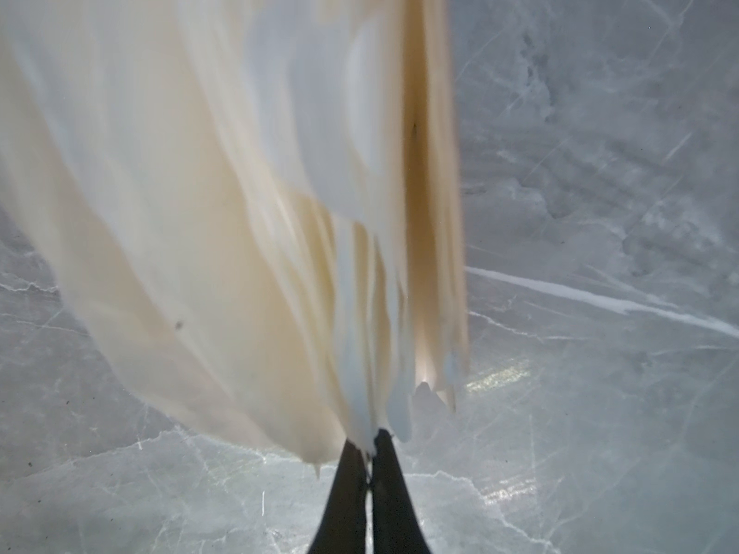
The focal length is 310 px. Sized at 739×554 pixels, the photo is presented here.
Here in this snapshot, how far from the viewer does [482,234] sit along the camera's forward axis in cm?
14.0

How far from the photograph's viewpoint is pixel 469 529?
147 millimetres

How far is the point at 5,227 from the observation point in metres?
0.170

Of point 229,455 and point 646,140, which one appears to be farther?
point 229,455

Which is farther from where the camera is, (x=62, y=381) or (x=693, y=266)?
(x=62, y=381)

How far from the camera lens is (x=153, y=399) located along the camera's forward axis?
164 millimetres

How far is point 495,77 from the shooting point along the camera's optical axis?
137 mm

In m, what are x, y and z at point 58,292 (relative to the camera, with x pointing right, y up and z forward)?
(-0.165, -0.008, 0.168)

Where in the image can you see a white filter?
[277,287]

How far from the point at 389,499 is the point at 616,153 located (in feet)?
0.506

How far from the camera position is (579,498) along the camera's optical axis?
140 millimetres

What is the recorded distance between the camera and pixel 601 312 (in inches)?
5.33

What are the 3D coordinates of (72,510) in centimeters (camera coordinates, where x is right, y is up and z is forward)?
(-15.9, -11.7, 17.3)

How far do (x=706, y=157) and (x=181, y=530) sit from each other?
0.295 meters

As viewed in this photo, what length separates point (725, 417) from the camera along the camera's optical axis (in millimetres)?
131

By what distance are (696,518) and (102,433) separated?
11.18 inches

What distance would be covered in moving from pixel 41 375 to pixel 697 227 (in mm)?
326
